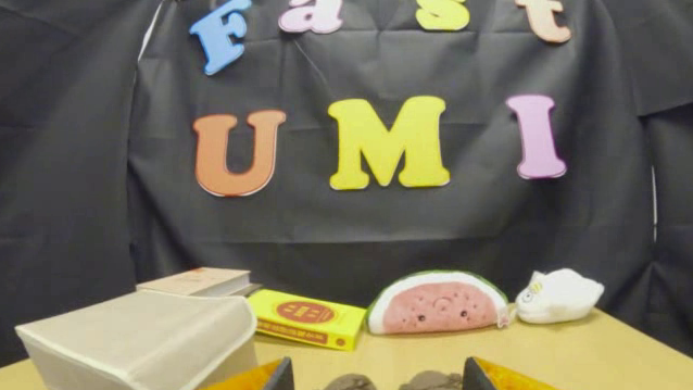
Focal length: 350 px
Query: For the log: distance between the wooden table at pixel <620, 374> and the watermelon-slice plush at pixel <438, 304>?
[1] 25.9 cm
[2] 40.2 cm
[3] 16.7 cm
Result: 2
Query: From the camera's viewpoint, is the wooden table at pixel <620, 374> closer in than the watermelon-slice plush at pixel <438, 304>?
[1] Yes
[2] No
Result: 1
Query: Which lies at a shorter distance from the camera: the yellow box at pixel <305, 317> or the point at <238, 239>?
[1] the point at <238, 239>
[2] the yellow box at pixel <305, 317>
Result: 2
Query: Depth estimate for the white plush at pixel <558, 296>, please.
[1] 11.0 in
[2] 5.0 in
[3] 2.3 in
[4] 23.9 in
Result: 4
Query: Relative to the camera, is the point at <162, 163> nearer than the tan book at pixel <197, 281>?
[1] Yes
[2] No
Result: 2
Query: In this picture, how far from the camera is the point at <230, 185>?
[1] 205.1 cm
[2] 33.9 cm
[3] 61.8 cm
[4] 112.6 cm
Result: 4
